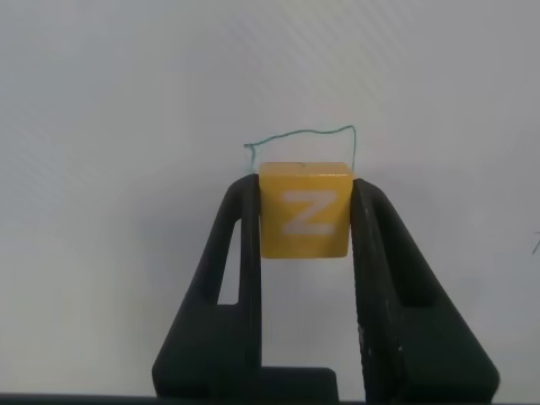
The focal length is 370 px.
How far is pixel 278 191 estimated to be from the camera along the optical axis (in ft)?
0.393

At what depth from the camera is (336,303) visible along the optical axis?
20.0cm

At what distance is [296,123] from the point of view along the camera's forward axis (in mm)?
162

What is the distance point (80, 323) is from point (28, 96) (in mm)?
114

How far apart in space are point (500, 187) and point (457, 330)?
13.9cm

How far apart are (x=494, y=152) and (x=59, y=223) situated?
0.210 metres

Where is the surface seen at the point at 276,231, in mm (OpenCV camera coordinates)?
(2, 10, 125)

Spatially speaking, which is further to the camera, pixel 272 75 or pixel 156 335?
pixel 156 335

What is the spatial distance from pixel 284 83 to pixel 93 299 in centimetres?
14.2

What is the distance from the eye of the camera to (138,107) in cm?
15.4

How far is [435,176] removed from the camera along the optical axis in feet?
0.580

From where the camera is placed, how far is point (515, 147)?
174 millimetres

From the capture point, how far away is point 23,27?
0.140 meters

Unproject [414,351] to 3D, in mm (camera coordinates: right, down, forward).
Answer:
(28, 28, 68)

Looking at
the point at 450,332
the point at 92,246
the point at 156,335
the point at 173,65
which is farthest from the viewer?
the point at 156,335

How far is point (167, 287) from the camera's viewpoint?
0.615ft

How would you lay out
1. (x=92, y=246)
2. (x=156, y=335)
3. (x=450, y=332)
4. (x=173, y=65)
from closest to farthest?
(x=450, y=332), (x=173, y=65), (x=92, y=246), (x=156, y=335)

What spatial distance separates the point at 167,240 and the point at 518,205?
18.0 centimetres

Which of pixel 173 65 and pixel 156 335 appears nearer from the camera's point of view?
pixel 173 65

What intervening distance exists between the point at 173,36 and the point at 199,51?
1.1cm

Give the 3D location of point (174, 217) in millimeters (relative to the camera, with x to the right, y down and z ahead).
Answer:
(-45, 7, 174)

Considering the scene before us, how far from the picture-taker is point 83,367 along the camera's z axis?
0.661 ft

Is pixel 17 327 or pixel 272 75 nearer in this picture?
pixel 272 75
